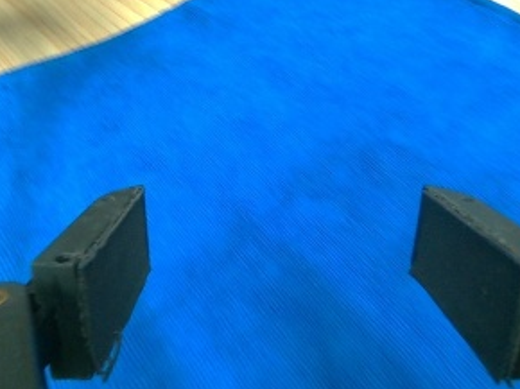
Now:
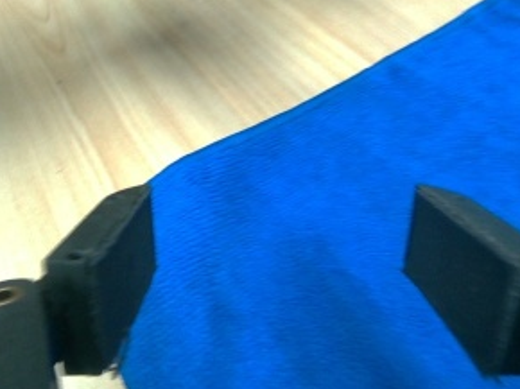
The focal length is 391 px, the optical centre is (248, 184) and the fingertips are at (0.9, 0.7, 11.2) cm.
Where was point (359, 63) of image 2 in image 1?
[160, 4]
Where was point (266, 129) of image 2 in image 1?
[78, 55]
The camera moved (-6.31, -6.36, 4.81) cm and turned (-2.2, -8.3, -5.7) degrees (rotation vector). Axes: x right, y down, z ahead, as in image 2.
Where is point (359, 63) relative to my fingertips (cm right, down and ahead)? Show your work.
Match in image 1: (160, 4)
Lens distortion: small
With the camera's turn undone = (160, 4) rotated by (2.2, 8.3, 5.7) degrees = (236, -16)
Shift in x = 236 - 359 = -123 px
Pixels from centre = 236 - 248 = -12 px
Depth = (focal length × move right - pixels from centre × move ahead) / shift = (391 × (-6.31) - (-12) × 4.81) / (-123) = (-2467.21 - (-57.72)) / (-123) = -2409.49 / (-123) = 19.6 cm
Right of the camera = (x - centre x) × depth / focal length = (359 - 248) × 19.6 / 391 = 5.6 cm
Down from the camera = (y - centre y) × depth / focal length = (63 - 184) × 19.6 / 391 = -6.1 cm
From the fingertips = (right, down, depth) - fingertips = (5.6, -6.1, 19.6) - (0.9, 0.7, 11.2) = (4.7, -6.8, 8.4) cm
Would closing now pinch that exact spot? no
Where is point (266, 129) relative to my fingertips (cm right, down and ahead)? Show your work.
Match in image 1: (78, 55)
Lens distortion: small
With the camera's turn undone = (78, 55) rotated by (2.2, 8.3, 5.7) degrees = (153, 32)
Shift in x = 153 - 266 = -113 px
Pixels from centre = 153 - 248 = -95 px
Depth = (focal length × move right - pixels from centre × move ahead) / shift = (391 × (-6.31) - (-95) × 4.81) / (-113) = (-2467.21 - (-456.95)) / (-113) = -2010.26 / (-113) = 17.8 cm
Right of the camera = (x - centre x) × depth / focal length = (266 - 248) × 17.8 / 391 = 0.8 cm
Down from the camera = (y - centre y) × depth / focal length = (129 - 184) × 17.8 / 391 = -2.5 cm
From the fingertips = (right, down, depth) - fingertips = (0.8, -2.5, 17.8) - (0.9, 0.7, 11.2) = (-0.1, -3.2, 6.6) cm
Would closing now pinch that exact spot? no
